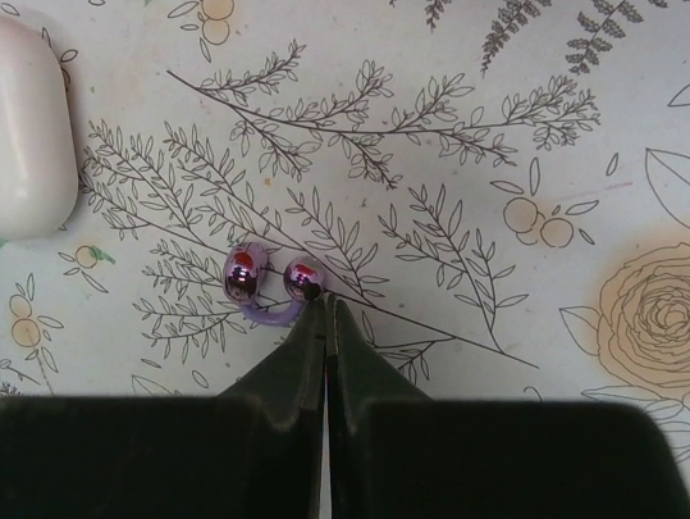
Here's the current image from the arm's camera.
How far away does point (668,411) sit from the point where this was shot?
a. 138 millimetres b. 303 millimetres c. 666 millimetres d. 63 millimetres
a. 138 millimetres

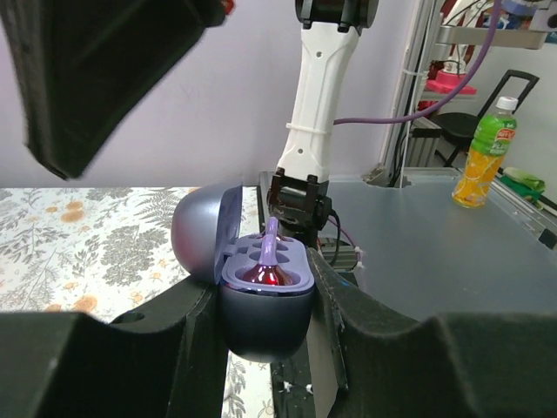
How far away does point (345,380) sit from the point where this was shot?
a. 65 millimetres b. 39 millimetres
a. 65 millimetres

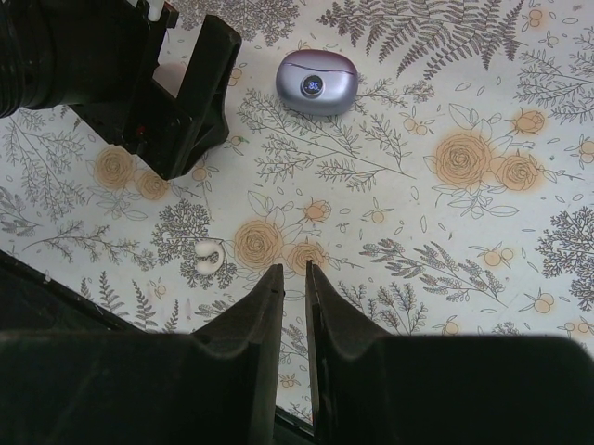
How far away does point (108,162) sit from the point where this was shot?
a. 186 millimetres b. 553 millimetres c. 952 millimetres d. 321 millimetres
d. 321 millimetres

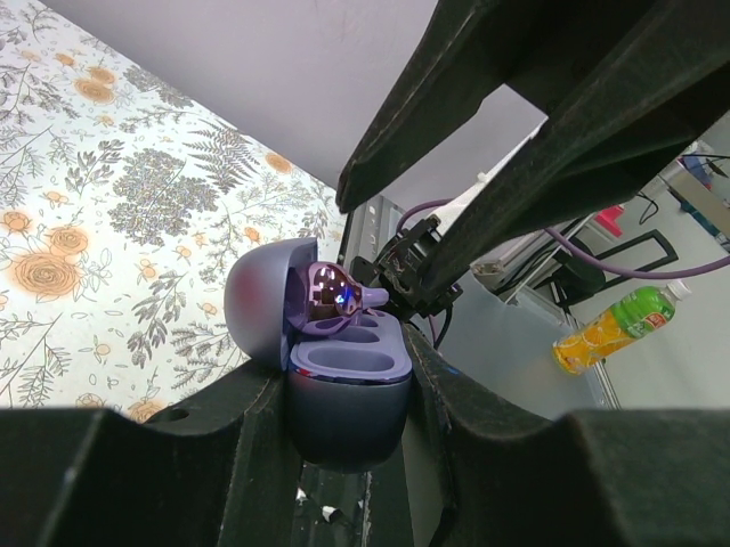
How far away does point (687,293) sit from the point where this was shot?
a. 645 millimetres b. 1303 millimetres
a. 645 millimetres

